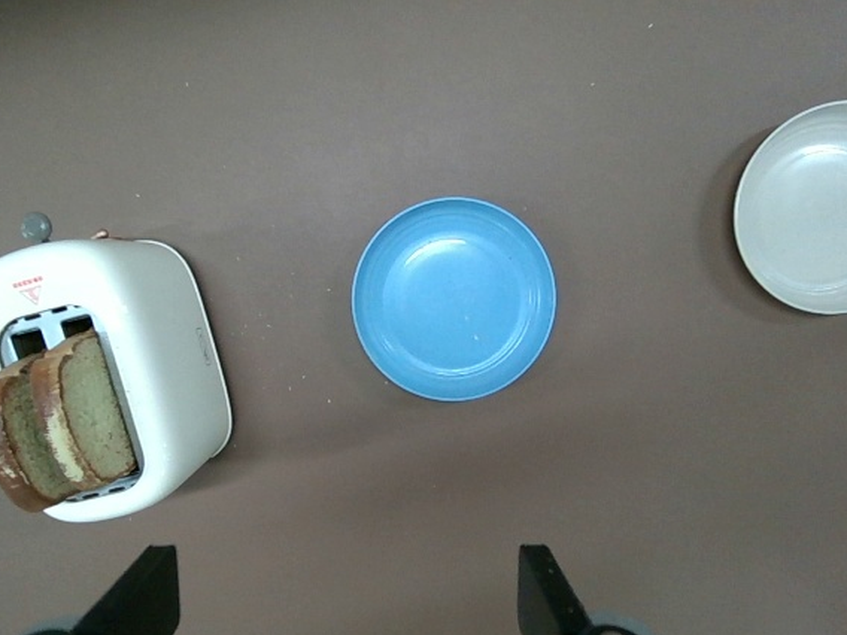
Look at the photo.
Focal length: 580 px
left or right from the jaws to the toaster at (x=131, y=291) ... left
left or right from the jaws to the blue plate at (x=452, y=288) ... right
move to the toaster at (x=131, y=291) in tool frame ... left by 190 mm, up by 74 mm, forward by 295 mm
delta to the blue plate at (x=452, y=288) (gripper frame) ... right by 75 mm, up by 76 mm, forward by 424 mm
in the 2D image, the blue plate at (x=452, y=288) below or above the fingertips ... above
